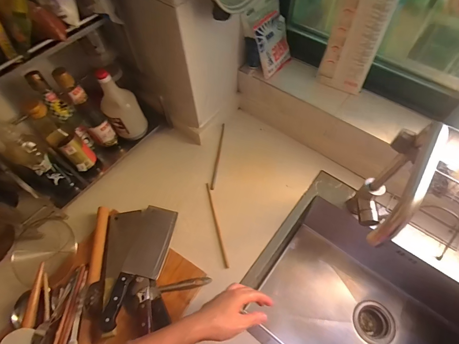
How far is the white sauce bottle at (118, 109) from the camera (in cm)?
72.3
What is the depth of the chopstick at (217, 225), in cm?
69.5
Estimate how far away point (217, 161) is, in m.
0.79
